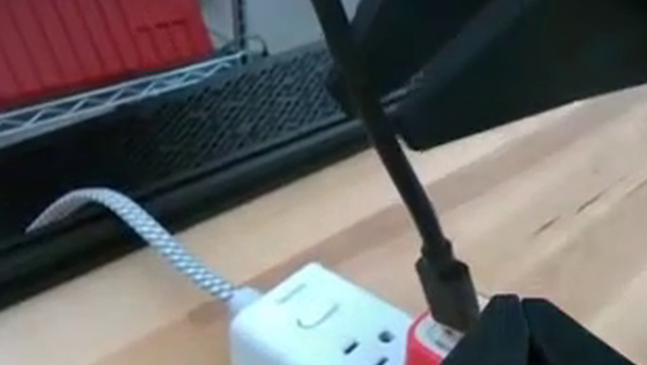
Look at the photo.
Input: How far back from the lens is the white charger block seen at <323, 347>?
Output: Looks like 0.245 metres.
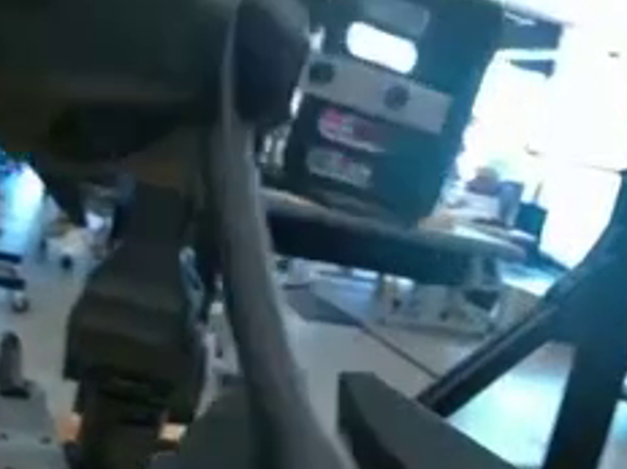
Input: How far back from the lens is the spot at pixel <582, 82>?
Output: Looks like 4.463 metres.
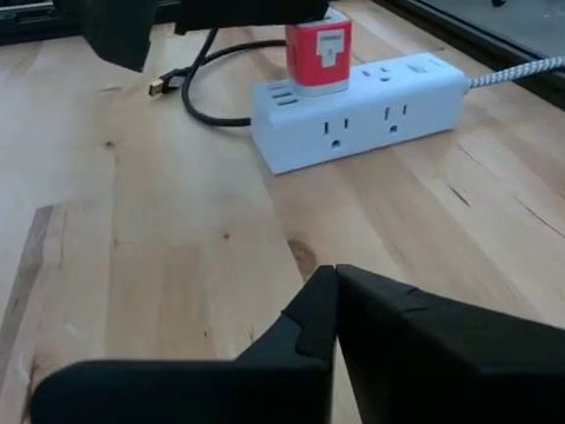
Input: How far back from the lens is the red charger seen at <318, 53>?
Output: Looks like 0.203 metres.
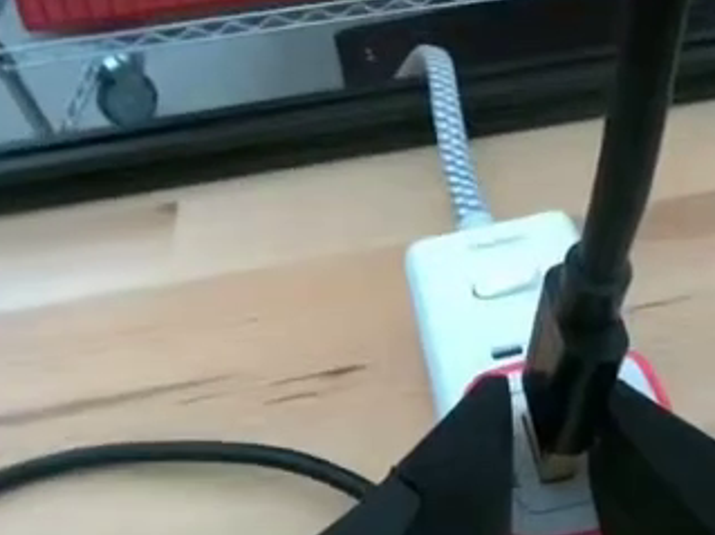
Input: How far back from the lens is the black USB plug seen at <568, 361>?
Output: Looks like 0.087 metres.
